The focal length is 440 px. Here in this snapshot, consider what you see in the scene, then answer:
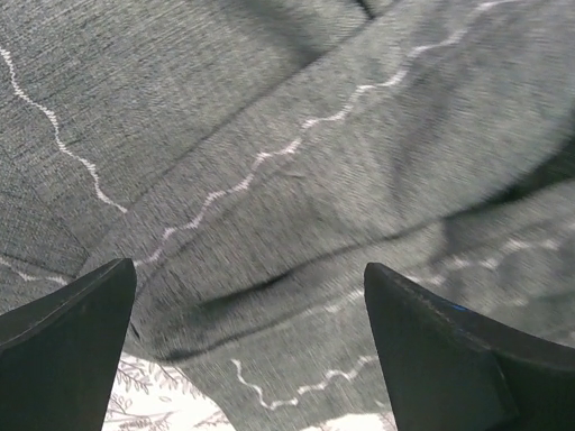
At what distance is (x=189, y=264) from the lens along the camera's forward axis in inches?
7.27

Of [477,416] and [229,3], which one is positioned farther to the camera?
[229,3]

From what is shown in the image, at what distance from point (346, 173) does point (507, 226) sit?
6.7 cm

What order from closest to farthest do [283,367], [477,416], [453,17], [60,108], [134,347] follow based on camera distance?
[477,416] < [60,108] < [453,17] < [134,347] < [283,367]

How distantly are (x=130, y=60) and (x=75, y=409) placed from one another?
0.112 metres

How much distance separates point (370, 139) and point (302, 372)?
12.1cm

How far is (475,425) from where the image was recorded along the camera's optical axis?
0.080 metres

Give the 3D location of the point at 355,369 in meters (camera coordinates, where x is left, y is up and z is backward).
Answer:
(-0.035, -0.081, -0.234)

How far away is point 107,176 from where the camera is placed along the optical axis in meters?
0.163

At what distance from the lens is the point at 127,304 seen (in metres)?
0.145

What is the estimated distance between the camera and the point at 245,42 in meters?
0.158

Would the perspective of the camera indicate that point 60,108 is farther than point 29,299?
No

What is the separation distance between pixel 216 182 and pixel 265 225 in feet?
0.095

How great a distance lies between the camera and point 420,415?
4.10 inches

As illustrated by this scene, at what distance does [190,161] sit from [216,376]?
4.27 inches

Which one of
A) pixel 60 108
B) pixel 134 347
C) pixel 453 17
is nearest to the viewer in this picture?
pixel 60 108

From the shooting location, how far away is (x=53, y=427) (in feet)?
0.291

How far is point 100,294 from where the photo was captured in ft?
0.385

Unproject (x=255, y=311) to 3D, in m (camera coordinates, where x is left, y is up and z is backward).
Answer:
(0.015, -0.044, -0.202)

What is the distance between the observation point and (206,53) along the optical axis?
0.156 meters

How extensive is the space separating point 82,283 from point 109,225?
0.059 metres

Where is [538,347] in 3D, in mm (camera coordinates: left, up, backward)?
(-45, -24, -82)

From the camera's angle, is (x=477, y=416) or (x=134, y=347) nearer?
(x=477, y=416)
